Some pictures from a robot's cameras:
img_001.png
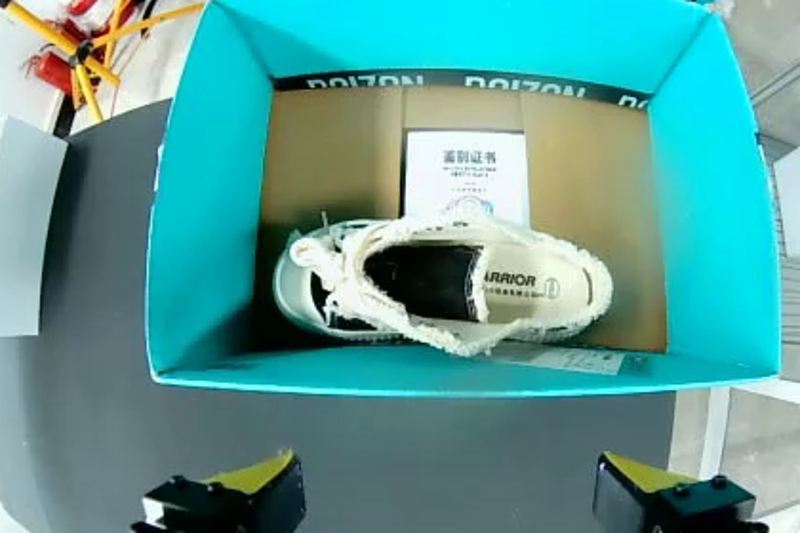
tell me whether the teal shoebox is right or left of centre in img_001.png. Left
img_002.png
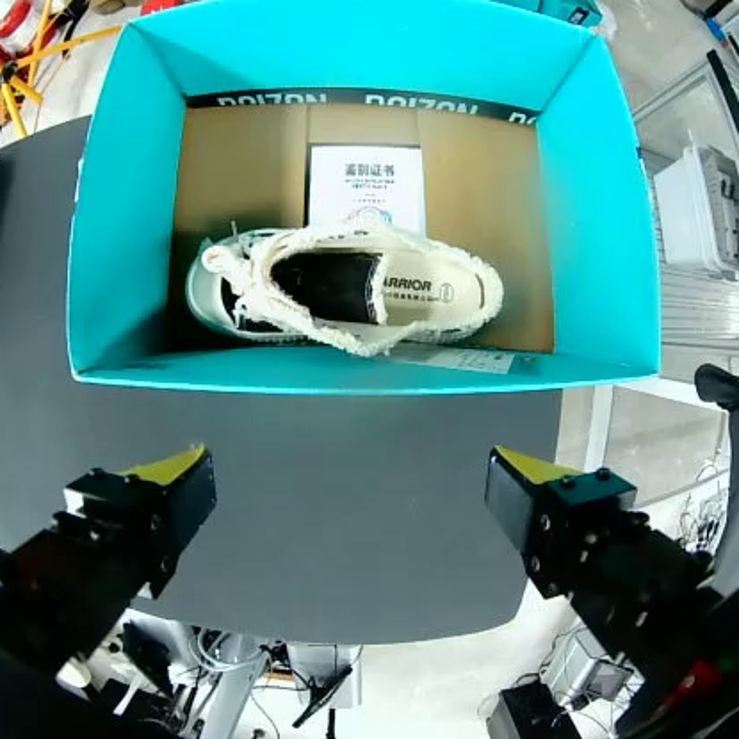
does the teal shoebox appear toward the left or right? Left
